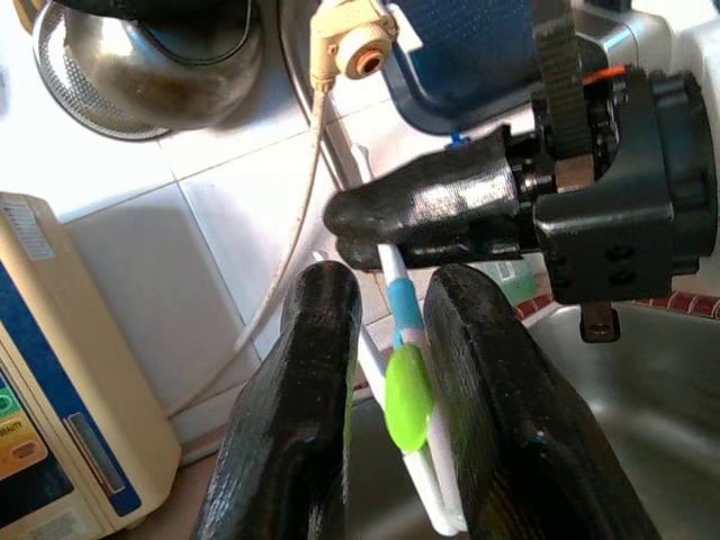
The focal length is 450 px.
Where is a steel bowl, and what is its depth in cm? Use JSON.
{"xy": [178, 73], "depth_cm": 41.5}
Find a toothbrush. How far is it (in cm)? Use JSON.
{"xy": [429, 464], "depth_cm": 9.7}
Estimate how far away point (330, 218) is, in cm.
15.6
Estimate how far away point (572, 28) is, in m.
0.094
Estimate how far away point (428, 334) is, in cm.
10.8
